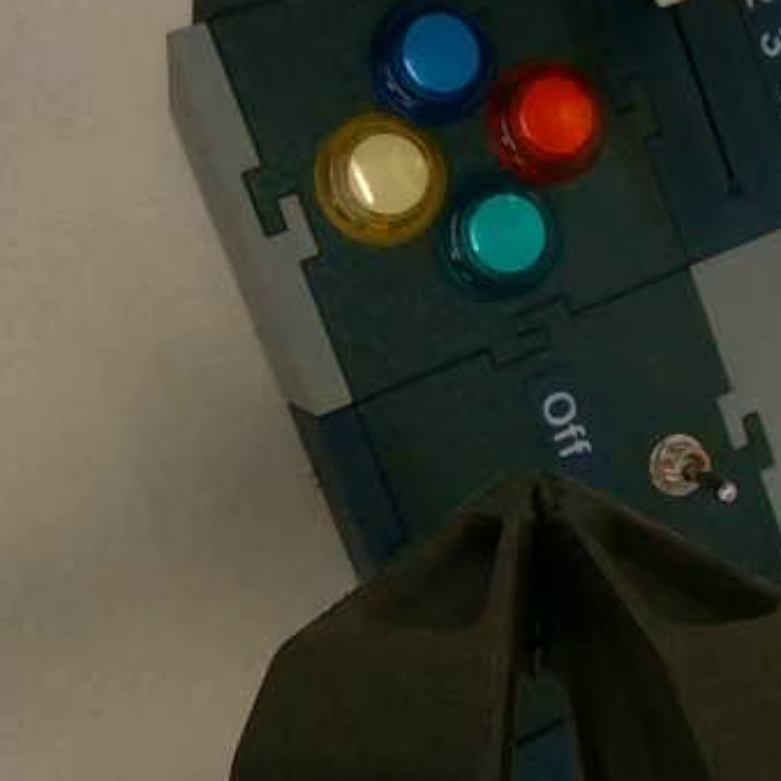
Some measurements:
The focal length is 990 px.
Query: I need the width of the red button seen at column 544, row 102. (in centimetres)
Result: 2.8
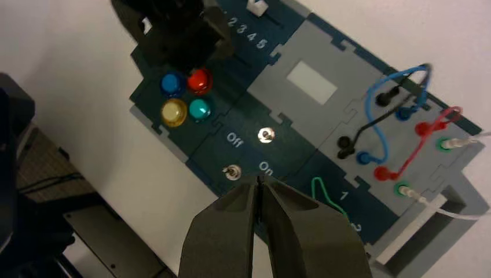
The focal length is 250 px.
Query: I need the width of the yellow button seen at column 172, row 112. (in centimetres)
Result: 2.9
